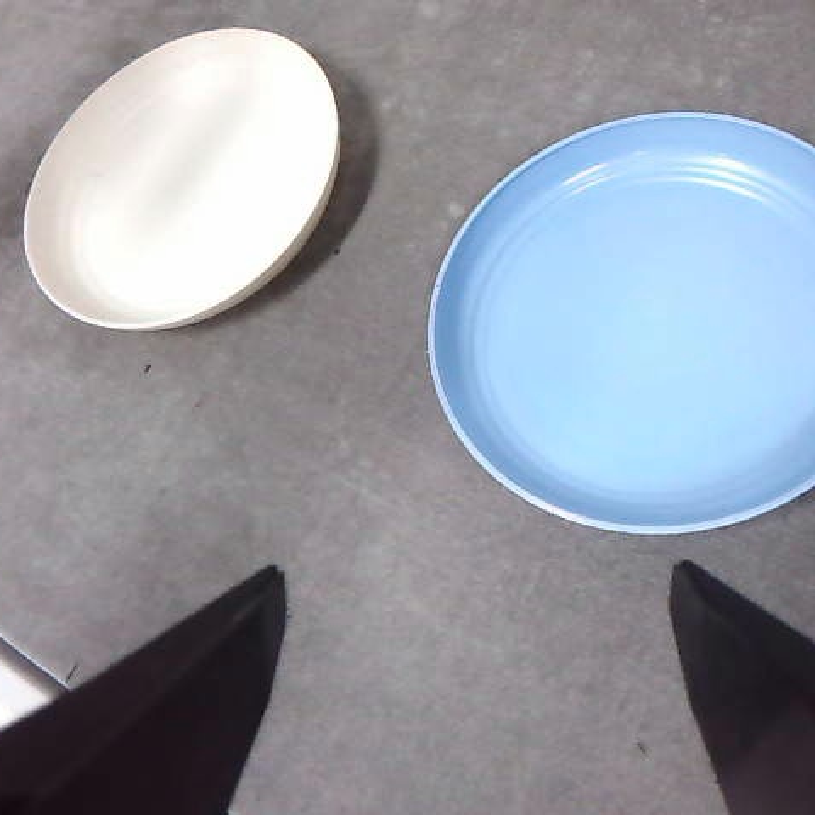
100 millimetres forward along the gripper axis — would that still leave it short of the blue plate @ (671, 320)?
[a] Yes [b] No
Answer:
[a] Yes
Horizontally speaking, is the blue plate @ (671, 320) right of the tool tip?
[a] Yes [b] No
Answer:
[a] Yes
